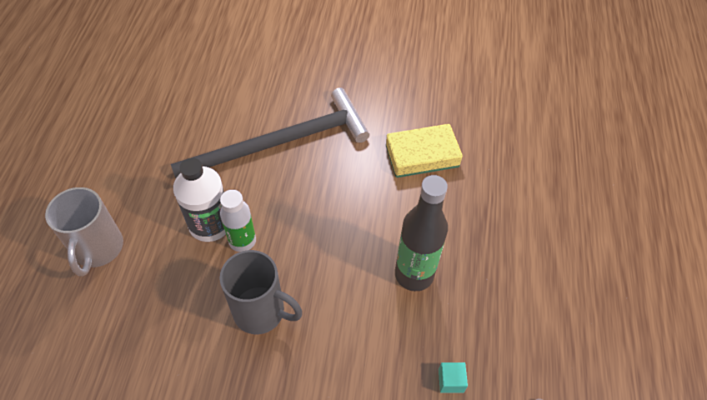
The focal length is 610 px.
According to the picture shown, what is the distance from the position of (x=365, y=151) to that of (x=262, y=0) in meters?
0.443

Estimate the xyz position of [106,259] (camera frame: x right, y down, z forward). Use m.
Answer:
(-0.368, 0.089, 0.903)

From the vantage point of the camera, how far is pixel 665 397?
0.817m

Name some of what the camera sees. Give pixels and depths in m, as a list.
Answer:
- mug (252, 283): 0.877 m
- block (453, 377): 0.794 m
- bottle (237, 221): 0.857 m
- hammer (289, 134): 1.027 m

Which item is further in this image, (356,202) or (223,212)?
(356,202)

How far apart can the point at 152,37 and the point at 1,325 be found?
60.1 centimetres

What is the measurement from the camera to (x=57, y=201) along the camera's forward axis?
0.857 meters

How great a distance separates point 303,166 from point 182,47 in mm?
374

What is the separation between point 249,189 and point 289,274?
0.170 metres

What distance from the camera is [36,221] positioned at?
950mm

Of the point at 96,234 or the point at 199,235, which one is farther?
the point at 199,235

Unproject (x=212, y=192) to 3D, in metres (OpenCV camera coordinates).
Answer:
(-0.199, -0.010, 0.854)

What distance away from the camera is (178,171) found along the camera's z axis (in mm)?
982

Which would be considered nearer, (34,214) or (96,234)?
(96,234)

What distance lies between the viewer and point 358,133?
3.376ft

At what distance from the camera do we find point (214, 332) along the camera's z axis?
85.5cm

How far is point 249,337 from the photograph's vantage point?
2.797 ft

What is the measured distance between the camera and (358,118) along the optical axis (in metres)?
1.045
